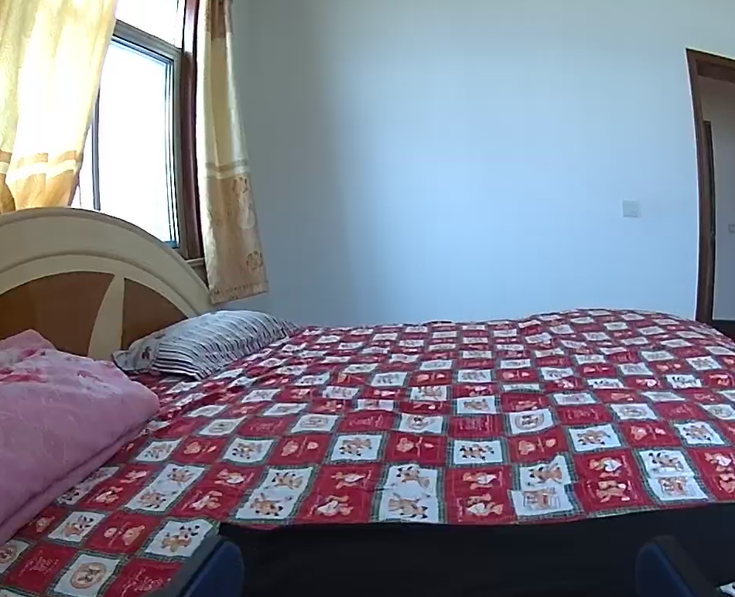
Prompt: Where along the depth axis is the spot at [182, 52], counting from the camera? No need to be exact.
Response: 1.9 metres.

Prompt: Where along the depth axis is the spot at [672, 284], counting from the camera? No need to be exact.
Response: 2.3 metres.

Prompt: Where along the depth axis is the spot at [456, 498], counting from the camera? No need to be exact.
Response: 0.6 metres.

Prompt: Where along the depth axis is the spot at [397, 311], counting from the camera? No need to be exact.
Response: 2.6 metres.

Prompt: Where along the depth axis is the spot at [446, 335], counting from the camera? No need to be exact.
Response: 1.5 metres.

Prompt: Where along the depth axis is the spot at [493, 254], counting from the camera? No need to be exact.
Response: 2.5 metres.

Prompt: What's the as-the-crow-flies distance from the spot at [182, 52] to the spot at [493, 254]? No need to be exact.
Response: 1.9 metres.

